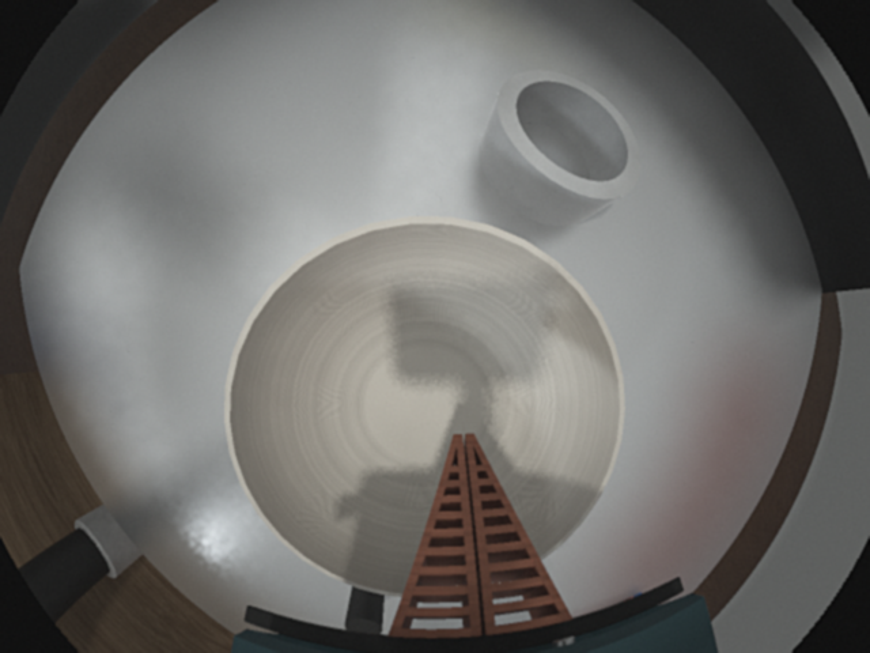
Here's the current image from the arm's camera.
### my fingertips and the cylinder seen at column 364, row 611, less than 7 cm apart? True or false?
False

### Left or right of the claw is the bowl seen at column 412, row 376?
left

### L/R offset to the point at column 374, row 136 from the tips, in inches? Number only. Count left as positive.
2.0

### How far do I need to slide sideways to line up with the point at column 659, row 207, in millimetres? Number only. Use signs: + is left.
-181

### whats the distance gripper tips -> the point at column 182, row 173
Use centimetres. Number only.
27.5

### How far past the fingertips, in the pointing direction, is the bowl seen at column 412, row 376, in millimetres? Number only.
60

